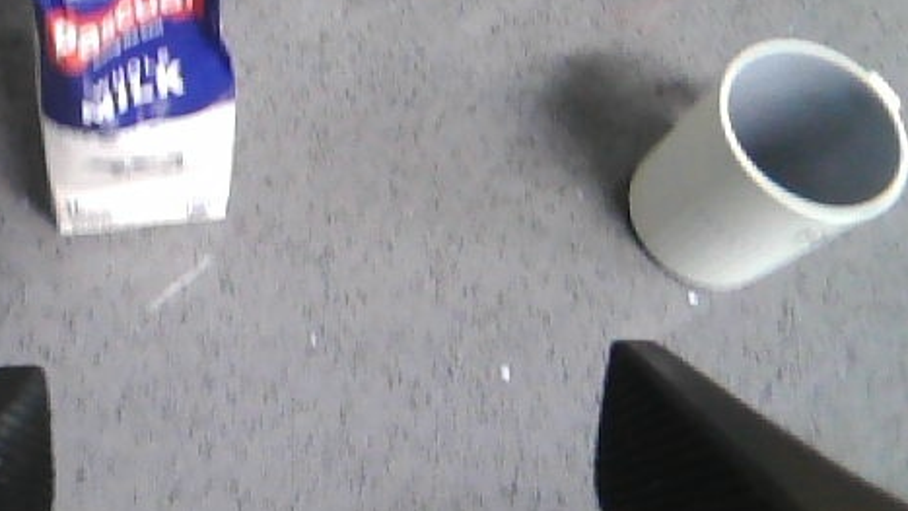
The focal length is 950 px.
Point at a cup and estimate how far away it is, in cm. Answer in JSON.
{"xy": [790, 154], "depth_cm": 45.0}
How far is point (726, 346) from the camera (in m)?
0.461
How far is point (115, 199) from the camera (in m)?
0.395
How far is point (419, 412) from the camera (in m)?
0.423
